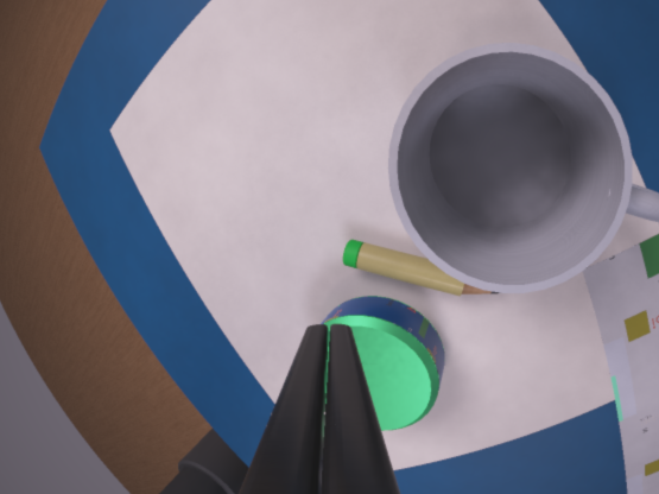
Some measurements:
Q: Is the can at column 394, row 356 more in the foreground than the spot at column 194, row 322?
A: yep
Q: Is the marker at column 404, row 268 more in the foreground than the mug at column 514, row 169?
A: nope
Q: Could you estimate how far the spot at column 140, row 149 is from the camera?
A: roughly 272 mm
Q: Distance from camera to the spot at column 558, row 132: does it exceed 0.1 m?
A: yep
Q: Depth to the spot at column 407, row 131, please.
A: roughly 122 mm
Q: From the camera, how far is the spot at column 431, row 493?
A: roughly 266 mm
